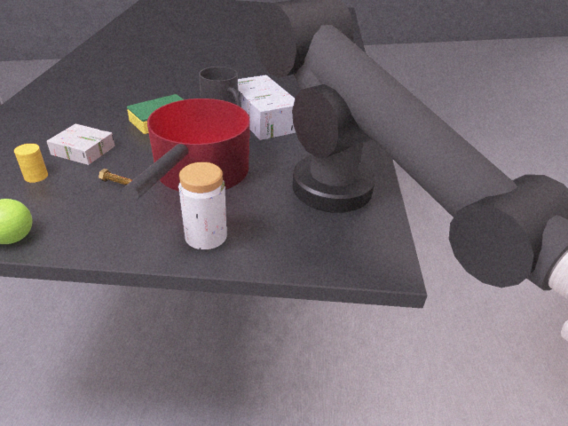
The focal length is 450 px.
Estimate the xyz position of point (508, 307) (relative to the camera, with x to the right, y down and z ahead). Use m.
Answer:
(0.721, 0.303, 1.436)

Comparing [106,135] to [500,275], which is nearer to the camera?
[500,275]

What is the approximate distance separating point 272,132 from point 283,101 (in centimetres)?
6.6

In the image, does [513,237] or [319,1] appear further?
[319,1]

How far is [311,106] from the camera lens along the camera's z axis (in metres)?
0.648

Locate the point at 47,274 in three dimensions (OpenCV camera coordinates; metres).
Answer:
(-0.323, 0.084, 0.613)

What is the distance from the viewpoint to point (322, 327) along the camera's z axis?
1340 millimetres

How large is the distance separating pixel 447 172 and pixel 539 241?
12.8 cm

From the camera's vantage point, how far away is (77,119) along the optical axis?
0.934 meters

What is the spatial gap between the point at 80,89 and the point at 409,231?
0.827m

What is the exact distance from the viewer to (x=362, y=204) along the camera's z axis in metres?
0.728

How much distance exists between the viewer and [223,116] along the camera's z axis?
83.0 cm

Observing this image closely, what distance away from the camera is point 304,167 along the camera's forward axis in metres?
0.761

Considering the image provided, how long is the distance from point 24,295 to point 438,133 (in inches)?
52.75

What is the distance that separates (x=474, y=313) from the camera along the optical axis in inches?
55.50

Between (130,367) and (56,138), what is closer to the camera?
(56,138)

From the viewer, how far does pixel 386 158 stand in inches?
34.07
